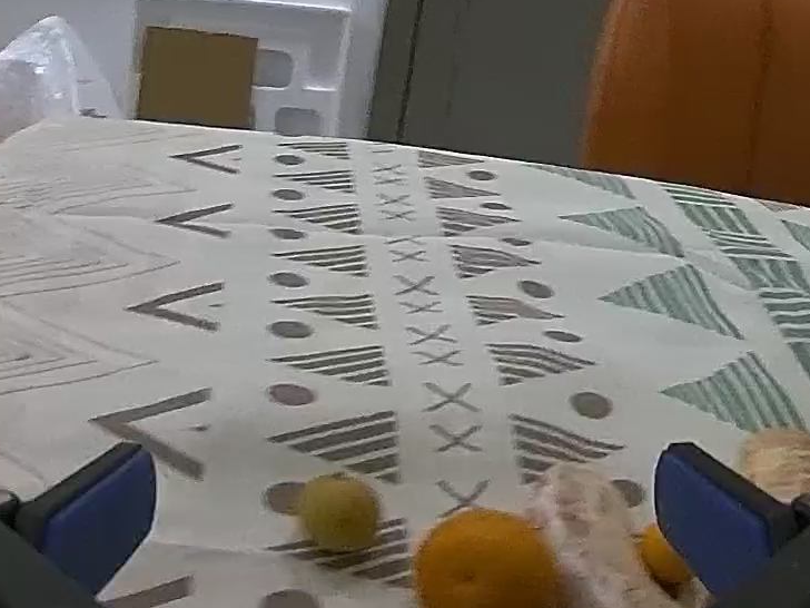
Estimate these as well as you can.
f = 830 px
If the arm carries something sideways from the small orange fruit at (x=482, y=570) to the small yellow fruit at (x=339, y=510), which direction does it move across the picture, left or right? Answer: Left
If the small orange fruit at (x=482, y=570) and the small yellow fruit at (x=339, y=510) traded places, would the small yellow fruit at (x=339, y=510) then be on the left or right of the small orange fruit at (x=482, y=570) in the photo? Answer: Right
